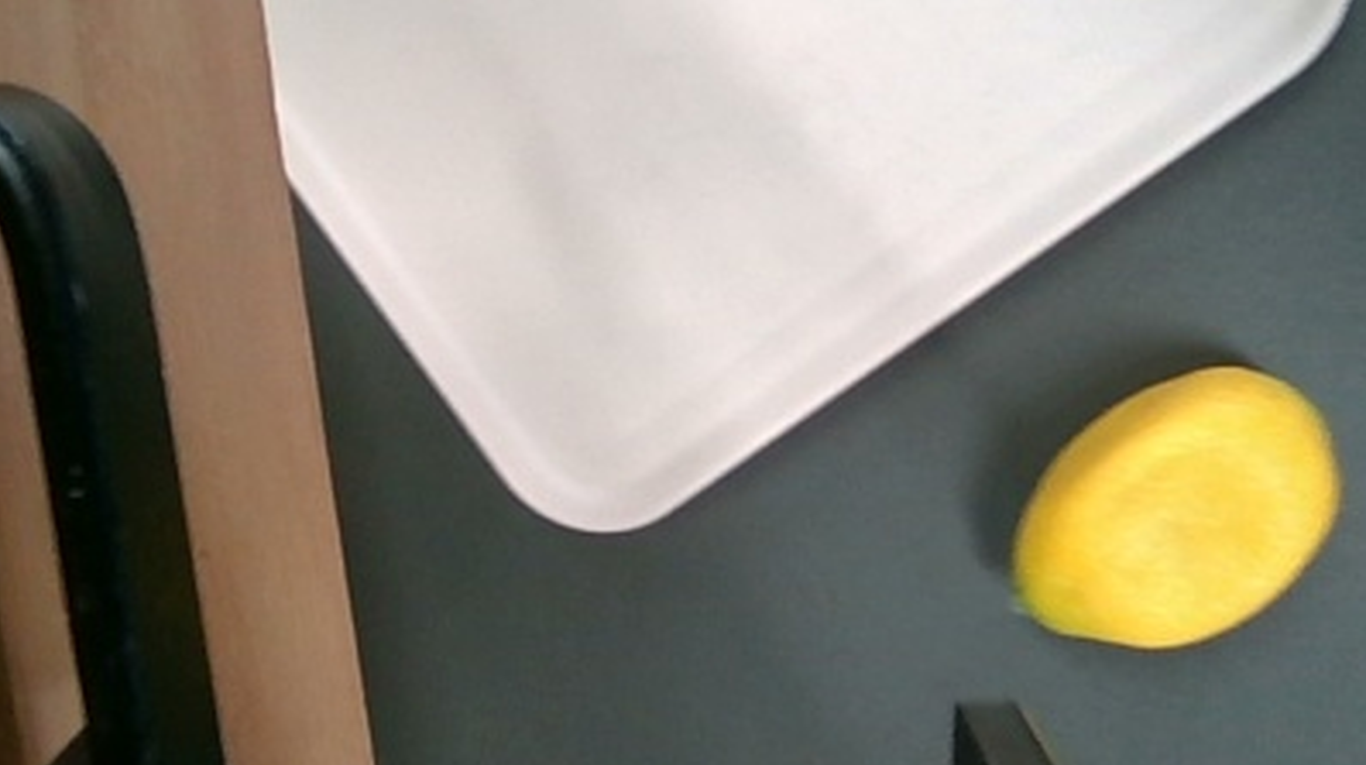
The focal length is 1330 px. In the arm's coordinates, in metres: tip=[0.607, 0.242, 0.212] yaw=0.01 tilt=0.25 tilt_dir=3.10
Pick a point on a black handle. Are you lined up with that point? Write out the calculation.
Black handle: at (101, 440)
Where the gripper would land: (802, 367)
Error right in the picture ≈ -0.030 m
Error up in the picture ≈ 0.042 m (measured in the arm's xy plane; from this camera angle, the point appears below the landing spot)
Picture right, in the arm's axes = (cos(yaw), sin(yaw)) = (cos(0.01), sin(0.01)) = (1.000, 0.010)
Picture up, in the arm's axes = (-sin(yaw), cos(yaw)) = (-0.010, 1.000)
Move = error right × picture right + error up × picture up = -0.030 × (1.000, 0.010) + 0.042 × (-0.010, 1.000) = (-0.030, 0.042) m
New position = tip + move = (0.607, 0.242) + (-0.030, 0.042) = (0.577, 0.284) m
Length of the move = √((-0.030)² + 0.042²) = 0.052 m
Lined up (within 0.02 m)? 0.052 ≥ 0.02, so no
